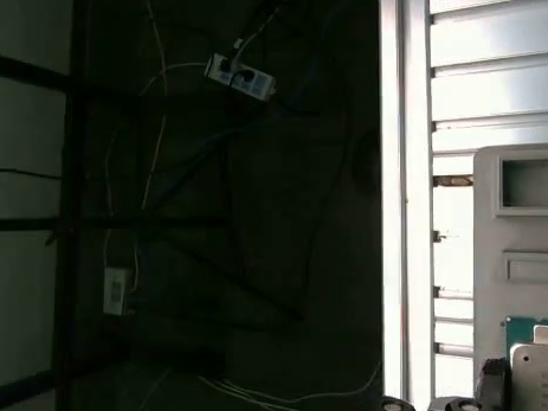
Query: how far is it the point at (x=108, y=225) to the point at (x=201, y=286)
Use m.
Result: 0.31 metres
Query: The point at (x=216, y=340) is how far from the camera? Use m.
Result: About 1.25 metres.
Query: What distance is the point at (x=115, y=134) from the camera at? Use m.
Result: That's 1.43 metres.
